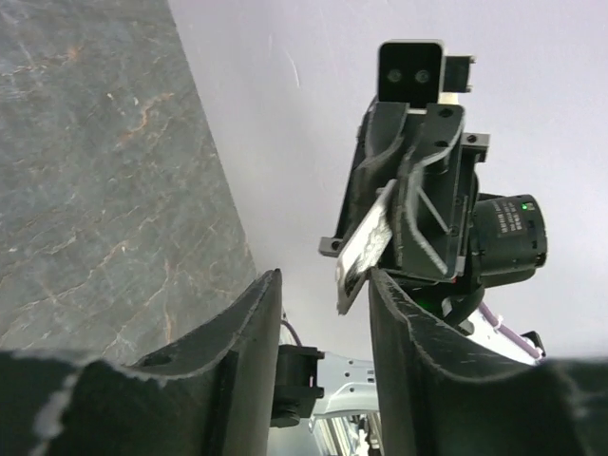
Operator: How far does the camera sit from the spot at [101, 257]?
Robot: ~0.430 meters
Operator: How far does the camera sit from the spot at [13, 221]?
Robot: ~0.351 meters
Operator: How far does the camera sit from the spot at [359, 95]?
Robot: ~0.698 meters
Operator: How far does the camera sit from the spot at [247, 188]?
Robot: ~0.777 meters
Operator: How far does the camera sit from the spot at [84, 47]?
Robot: ~0.475 meters
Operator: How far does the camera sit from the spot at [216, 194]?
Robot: ~0.694 meters
